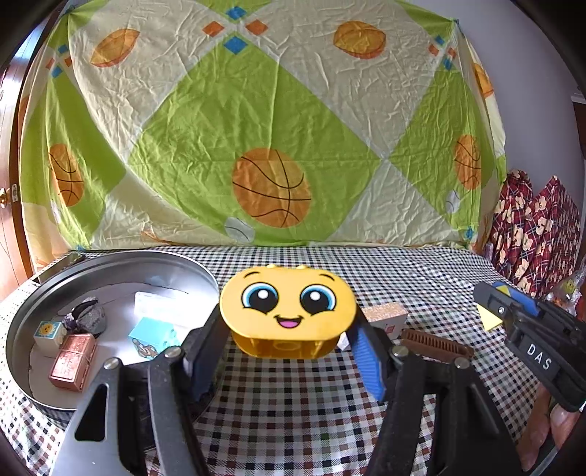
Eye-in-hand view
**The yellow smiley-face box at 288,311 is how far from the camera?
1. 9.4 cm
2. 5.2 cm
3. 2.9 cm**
1

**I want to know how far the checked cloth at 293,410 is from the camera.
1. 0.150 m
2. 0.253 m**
1

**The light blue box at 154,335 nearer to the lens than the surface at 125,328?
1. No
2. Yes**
2

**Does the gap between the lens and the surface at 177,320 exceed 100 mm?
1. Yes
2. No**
1

